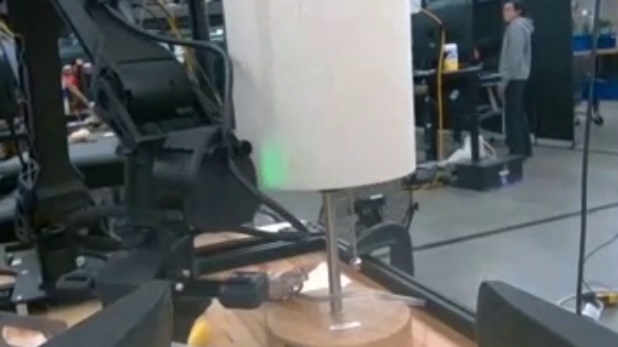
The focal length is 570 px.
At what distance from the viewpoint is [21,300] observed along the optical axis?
0.668 metres

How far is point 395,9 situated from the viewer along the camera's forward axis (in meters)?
0.432

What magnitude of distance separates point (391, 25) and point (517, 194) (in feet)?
14.853

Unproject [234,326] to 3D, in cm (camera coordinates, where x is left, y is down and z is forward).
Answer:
(8.2, 16.8, 60.3)

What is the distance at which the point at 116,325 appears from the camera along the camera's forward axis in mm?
80

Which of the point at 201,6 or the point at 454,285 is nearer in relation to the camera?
the point at 201,6

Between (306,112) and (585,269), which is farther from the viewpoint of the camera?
(585,269)

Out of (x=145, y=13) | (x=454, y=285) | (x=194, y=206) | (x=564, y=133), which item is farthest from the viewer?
(x=564, y=133)

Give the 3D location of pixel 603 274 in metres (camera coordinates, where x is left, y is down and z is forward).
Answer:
(-1.490, 0.519, 2.926)

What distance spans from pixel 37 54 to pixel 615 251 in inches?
131.80

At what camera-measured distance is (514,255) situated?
3.317 meters

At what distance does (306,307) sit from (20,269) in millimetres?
450

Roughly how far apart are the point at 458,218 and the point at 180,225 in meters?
3.847

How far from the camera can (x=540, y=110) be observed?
4.830 metres

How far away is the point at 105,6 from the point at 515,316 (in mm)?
489

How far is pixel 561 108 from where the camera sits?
15.281 ft

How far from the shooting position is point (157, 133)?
43.6 centimetres

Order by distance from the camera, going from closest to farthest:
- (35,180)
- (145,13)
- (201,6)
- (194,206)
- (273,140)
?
(194,206) < (273,140) < (35,180) < (145,13) < (201,6)

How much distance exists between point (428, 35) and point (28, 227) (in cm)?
498.7

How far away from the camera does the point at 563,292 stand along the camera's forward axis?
279.2 cm

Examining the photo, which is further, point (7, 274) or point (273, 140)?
point (7, 274)

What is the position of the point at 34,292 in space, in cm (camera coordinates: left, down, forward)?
(35.0, 15.1, 68.6)

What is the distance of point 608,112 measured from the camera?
6.087 meters
